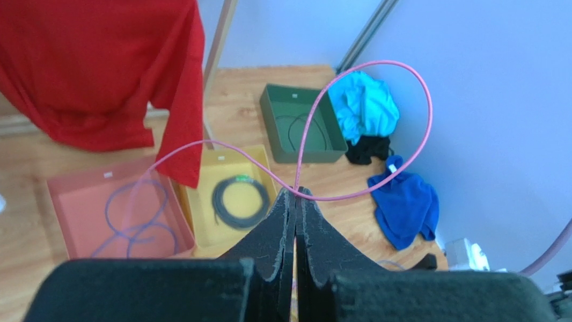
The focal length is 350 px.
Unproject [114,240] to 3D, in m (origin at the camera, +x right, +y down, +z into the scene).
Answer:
(-0.299, 0.138, 0.620)

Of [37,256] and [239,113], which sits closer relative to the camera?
[37,256]

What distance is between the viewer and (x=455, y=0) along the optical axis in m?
0.797

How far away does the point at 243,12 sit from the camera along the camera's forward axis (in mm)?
803

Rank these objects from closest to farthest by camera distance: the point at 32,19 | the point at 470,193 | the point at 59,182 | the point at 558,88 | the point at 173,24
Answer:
1. the point at 173,24
2. the point at 32,19
3. the point at 59,182
4. the point at 558,88
5. the point at 470,193

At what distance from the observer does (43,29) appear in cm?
47.8

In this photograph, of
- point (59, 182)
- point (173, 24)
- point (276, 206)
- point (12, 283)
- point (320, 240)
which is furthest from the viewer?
point (59, 182)

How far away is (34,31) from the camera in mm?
489

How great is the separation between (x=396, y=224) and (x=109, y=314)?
883 mm

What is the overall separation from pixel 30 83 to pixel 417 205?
82.4 centimetres

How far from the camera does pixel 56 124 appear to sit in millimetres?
619

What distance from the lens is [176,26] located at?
1.267ft

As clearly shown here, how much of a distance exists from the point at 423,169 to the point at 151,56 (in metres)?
0.762

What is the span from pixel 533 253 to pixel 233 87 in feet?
2.649

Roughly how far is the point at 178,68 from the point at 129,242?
35.1cm

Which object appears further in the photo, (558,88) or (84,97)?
(558,88)

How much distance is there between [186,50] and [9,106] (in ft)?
1.598

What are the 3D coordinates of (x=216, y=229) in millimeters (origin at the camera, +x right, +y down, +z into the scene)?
(-137, 135, 698)

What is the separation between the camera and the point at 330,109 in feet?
3.092

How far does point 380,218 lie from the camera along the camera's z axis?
0.858m

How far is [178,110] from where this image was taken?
1.506ft

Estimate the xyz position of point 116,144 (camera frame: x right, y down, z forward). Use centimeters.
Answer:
(-32.9, -3.3, 68.6)

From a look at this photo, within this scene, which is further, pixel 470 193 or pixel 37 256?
pixel 470 193
